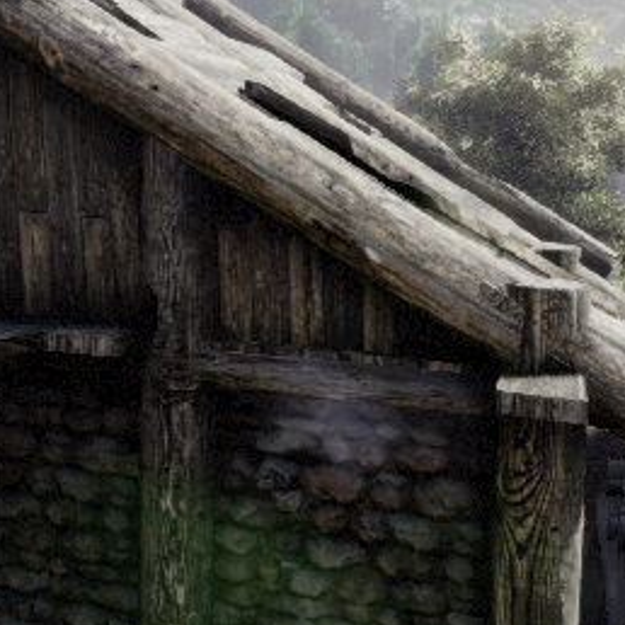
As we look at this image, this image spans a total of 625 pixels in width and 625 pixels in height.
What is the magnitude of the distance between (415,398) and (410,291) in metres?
0.67

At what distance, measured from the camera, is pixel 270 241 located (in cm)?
502

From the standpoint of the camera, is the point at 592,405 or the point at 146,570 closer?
the point at 592,405

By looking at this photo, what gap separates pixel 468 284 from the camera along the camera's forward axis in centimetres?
451

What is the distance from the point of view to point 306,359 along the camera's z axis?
4.96 m

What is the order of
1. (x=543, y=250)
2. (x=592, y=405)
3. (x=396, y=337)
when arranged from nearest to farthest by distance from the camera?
(x=592, y=405) < (x=396, y=337) < (x=543, y=250)

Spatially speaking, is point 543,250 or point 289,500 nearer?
point 289,500

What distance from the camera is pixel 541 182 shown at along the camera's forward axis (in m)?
18.2

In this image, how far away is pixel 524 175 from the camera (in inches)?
745

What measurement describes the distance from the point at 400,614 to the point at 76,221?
3.36 m

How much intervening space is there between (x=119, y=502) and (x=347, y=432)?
174 centimetres

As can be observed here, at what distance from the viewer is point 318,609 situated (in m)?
5.19

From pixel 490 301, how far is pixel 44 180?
3.08 m

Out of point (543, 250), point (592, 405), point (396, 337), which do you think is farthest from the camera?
point (543, 250)

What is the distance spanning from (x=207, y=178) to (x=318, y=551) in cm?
252

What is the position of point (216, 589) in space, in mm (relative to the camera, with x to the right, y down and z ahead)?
(-617, 1887, 5419)

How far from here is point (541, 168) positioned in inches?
700

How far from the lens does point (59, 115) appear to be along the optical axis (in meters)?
5.33

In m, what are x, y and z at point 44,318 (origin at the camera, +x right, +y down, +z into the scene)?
(-1.76, 0.04, 5.50)

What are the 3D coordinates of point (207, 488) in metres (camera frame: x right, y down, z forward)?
(-0.67, 1.17, 5.29)

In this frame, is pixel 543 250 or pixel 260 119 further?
pixel 543 250

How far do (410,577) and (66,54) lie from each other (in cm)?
395

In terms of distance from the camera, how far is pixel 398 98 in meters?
47.8
